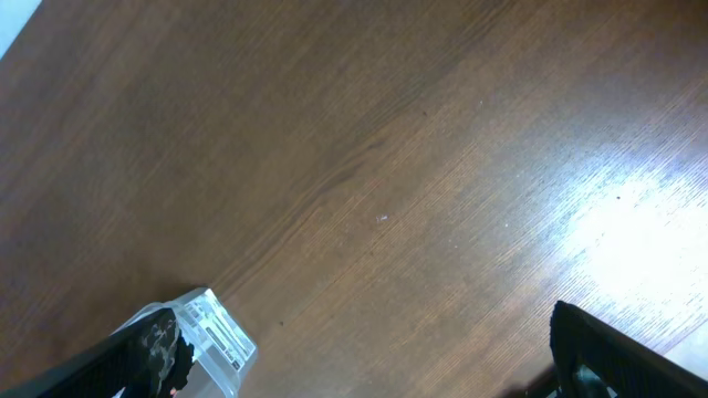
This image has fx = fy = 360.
Which of these is closer to the viewer: the surface at (648, 175) or the surface at (169, 282)?
Options: the surface at (169, 282) | the surface at (648, 175)
the surface at (648, 175)
Give the depth of the surface at (232, 360) relative to the camera.
Options: 55 cm | 37 cm
37 cm
Give the 3D distance separating the surface at (169, 282) and the surface at (194, 293).
Options: 2 cm | 3 cm | 5 cm | 1 cm
5 cm
